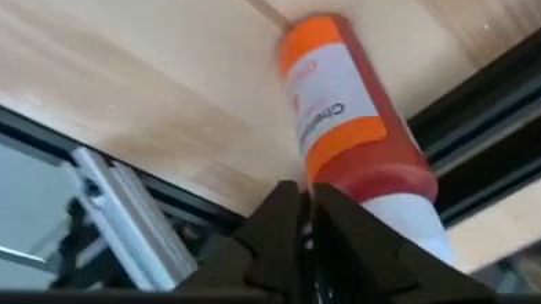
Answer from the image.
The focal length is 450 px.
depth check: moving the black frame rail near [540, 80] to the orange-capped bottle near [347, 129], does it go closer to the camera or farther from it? closer
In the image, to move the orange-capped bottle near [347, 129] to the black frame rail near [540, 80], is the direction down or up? up
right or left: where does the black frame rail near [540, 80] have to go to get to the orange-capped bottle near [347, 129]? left
